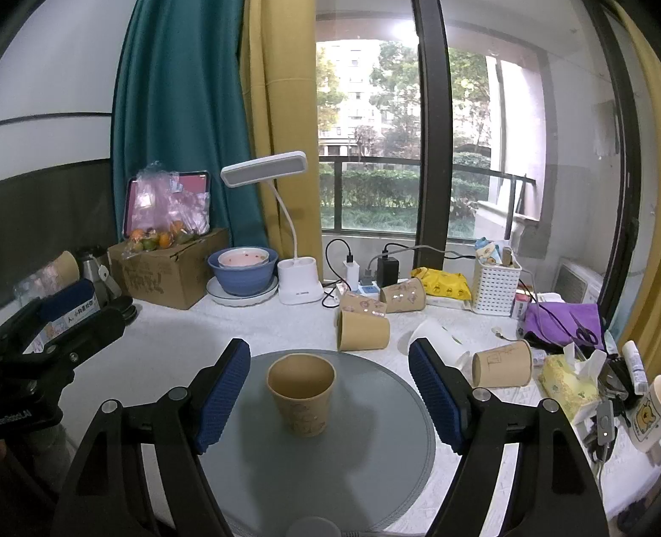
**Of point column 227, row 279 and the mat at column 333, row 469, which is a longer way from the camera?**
Point column 227, row 279.

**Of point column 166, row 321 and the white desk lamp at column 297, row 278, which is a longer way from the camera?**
The white desk lamp at column 297, row 278.

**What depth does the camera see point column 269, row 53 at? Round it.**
0.40 m.

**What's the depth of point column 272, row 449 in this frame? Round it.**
0.24 m.

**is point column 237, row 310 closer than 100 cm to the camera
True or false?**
True.

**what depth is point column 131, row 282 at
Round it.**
0.51 m.

